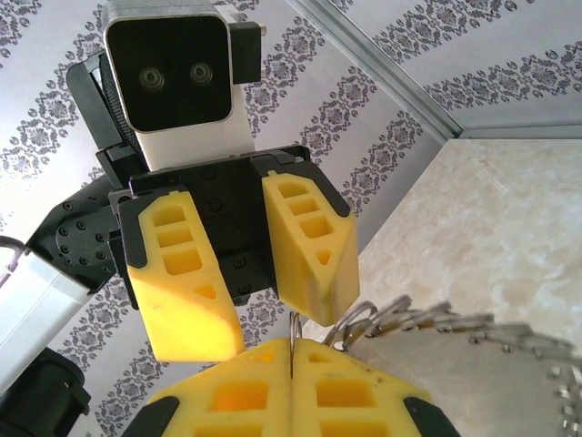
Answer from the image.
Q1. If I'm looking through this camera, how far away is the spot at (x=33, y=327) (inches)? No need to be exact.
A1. Around 11 in.

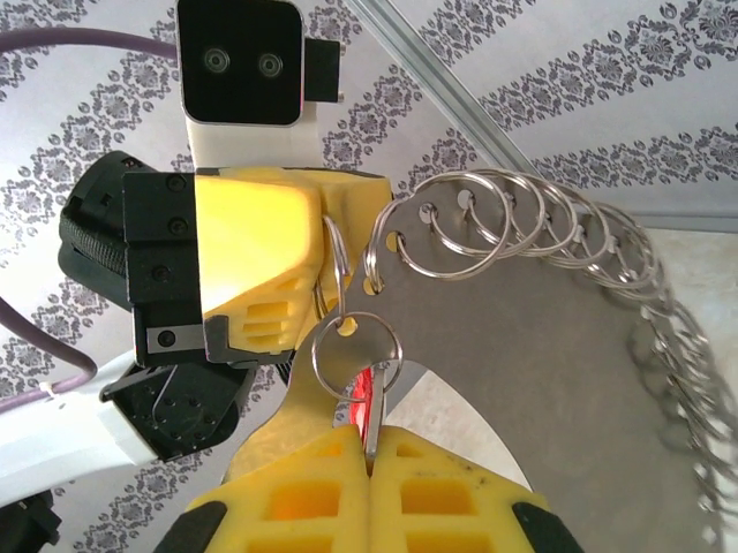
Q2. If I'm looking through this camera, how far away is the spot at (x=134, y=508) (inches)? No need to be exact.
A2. Around 29 in.

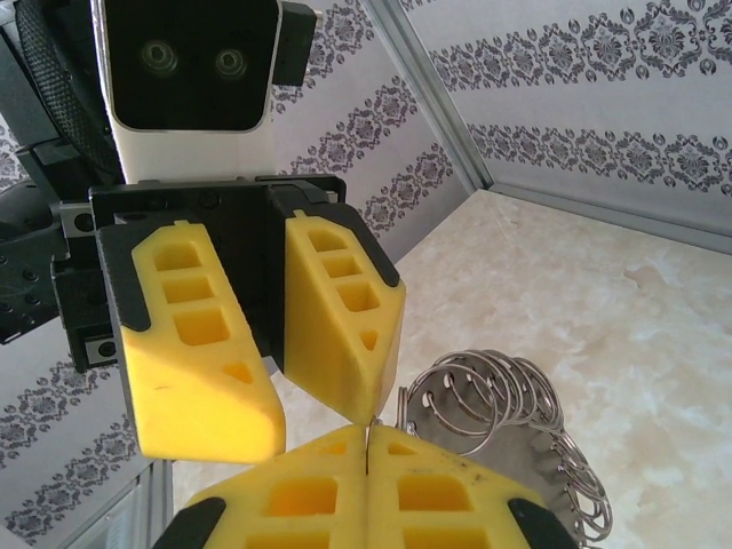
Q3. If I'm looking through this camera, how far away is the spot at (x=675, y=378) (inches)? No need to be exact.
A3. Around 15 in.

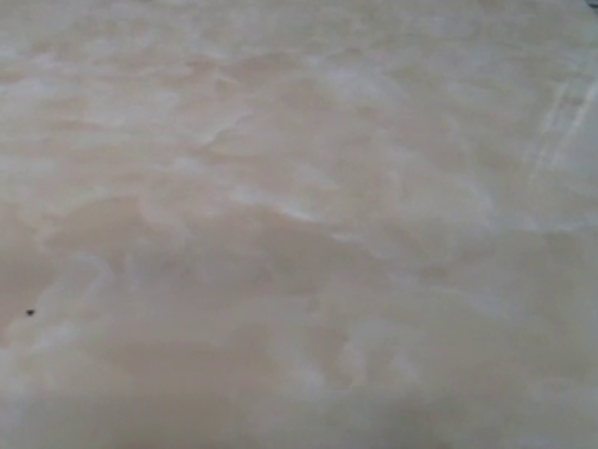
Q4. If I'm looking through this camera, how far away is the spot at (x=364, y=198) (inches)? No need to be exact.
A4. Around 10 in.

